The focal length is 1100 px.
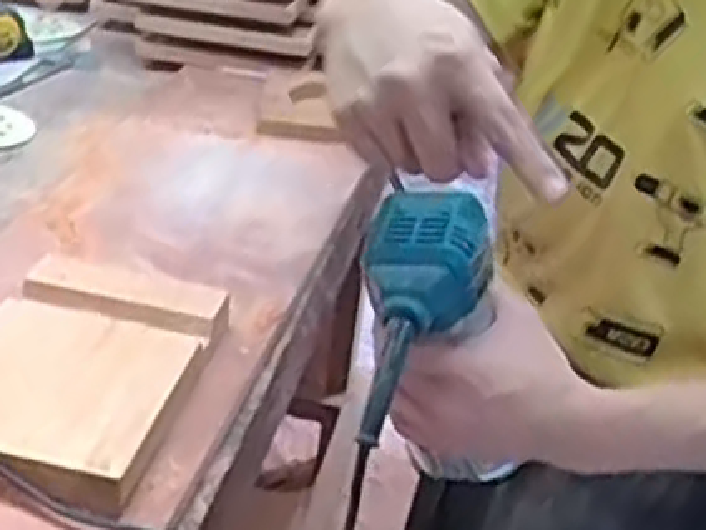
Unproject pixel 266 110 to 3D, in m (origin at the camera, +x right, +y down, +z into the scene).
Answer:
(-0.108, -0.193, 1.377)

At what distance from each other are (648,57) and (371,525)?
129.5cm

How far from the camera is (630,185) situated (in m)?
0.757

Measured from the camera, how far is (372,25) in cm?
60.1

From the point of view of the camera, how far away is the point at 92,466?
74.9cm

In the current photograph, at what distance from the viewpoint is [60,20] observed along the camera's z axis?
65.23 inches

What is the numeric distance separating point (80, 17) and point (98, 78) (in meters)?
0.250

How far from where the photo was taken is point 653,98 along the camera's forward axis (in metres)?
0.751

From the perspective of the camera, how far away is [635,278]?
0.775 meters

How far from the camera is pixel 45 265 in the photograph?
3.120 ft

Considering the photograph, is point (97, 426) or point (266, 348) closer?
point (97, 426)

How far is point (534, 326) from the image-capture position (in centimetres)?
69.6

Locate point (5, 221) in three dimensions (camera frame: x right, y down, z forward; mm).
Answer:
(-344, -43, 1077)

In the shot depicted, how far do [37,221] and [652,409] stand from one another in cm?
62.7

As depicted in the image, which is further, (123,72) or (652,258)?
(123,72)

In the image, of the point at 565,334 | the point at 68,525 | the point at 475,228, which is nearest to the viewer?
the point at 475,228

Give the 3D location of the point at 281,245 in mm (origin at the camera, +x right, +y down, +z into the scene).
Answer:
(-73, -20, 1129)

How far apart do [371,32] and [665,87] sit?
243 mm

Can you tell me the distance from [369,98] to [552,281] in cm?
31.9

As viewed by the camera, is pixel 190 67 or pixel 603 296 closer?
pixel 603 296

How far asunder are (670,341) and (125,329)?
421 millimetres

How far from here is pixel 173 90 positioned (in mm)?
1445

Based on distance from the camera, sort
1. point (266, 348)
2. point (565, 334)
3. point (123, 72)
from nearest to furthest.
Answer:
point (565, 334) < point (266, 348) < point (123, 72)
